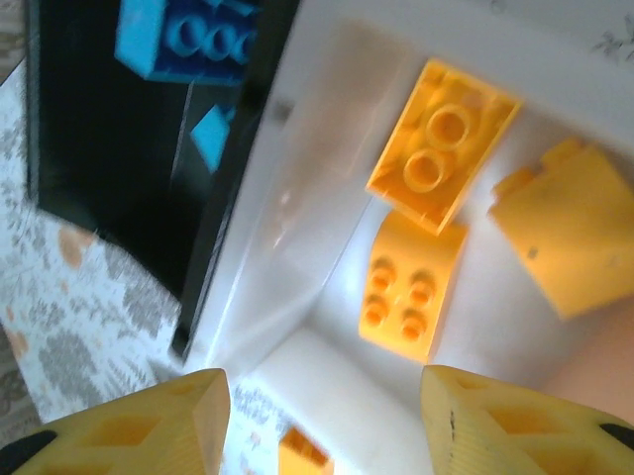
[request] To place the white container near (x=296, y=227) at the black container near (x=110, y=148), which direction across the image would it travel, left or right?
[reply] left
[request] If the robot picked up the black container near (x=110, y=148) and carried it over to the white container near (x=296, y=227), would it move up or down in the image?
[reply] down
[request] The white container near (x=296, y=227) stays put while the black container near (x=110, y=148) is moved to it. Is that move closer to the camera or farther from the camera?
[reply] closer
